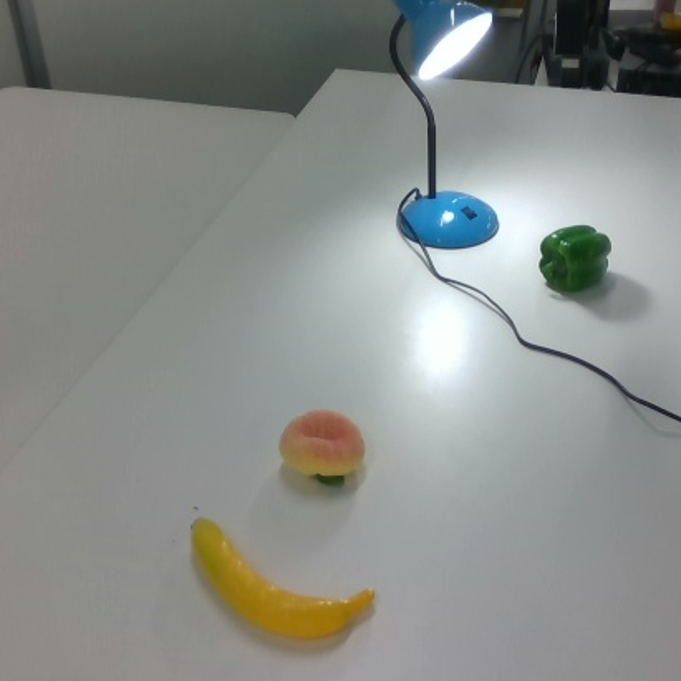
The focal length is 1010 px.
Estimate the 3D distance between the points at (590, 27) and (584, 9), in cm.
3.9
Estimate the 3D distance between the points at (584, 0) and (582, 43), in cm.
4.0
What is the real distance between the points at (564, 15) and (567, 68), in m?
0.061
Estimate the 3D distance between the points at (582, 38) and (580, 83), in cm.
6.2
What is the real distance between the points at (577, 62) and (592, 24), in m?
0.038
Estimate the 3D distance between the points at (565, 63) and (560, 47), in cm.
3.1
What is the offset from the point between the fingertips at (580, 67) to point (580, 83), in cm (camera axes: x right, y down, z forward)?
-1.0, 2.8, -4.0
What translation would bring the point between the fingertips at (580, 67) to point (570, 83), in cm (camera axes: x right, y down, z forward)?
-2.1, 2.8, -4.3
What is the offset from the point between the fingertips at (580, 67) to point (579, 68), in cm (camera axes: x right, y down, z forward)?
-1.4, 1.6, -5.2
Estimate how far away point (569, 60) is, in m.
0.999
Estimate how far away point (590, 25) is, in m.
0.984
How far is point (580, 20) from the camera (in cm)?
95.5
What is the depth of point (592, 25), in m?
0.984
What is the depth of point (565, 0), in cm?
95.1
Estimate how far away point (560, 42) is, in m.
0.973
